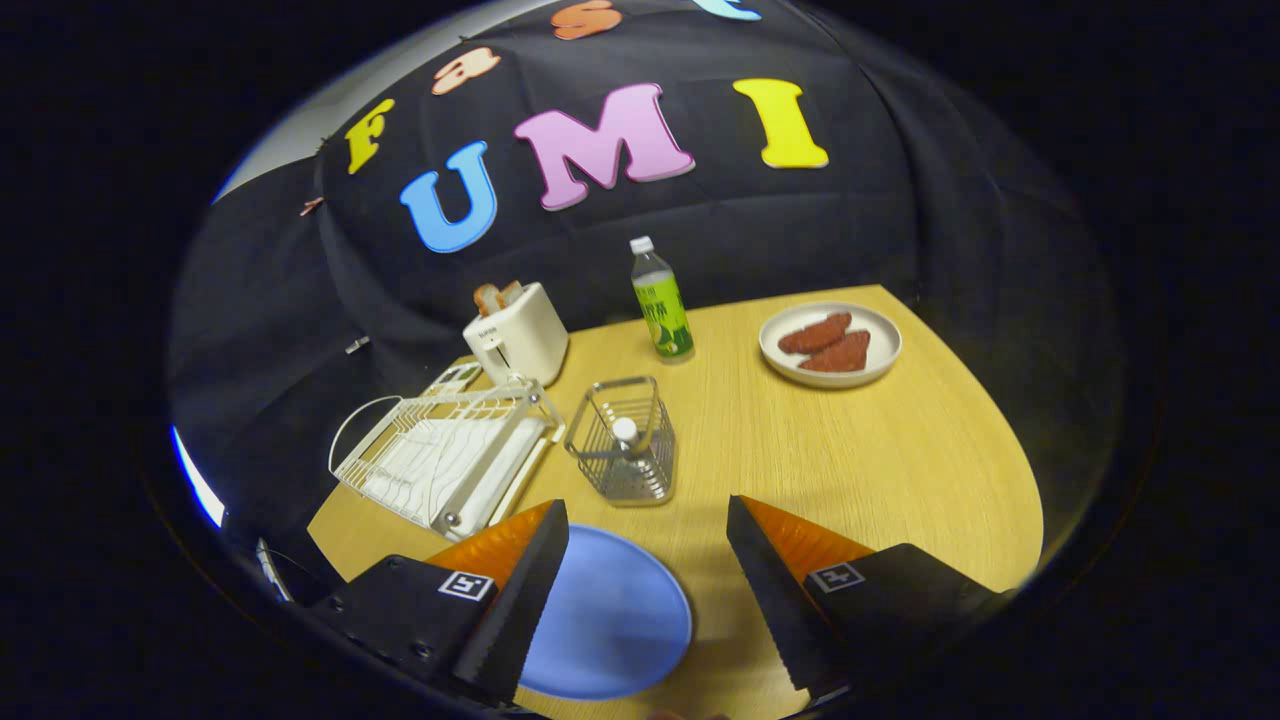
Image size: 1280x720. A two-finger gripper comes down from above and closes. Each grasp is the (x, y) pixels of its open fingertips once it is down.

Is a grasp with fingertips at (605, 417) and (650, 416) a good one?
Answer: No

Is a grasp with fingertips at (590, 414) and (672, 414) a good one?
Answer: Yes

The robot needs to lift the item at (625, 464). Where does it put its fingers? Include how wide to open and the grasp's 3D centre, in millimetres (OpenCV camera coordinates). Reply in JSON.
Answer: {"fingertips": [[588, 419], [670, 413]], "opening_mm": 86, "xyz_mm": [-20, 47, 305]}

